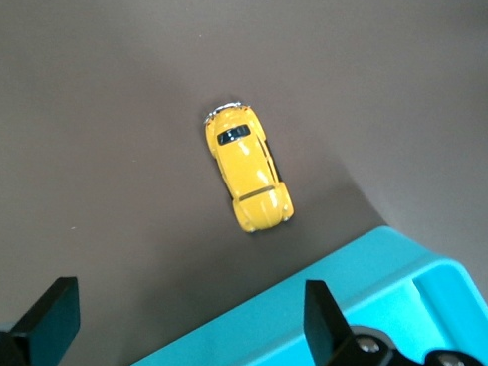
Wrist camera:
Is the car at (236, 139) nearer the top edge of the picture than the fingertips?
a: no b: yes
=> b
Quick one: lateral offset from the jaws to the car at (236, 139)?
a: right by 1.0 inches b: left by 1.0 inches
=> a
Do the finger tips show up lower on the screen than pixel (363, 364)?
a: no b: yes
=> a
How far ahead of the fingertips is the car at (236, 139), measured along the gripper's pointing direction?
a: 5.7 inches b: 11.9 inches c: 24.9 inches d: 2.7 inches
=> a
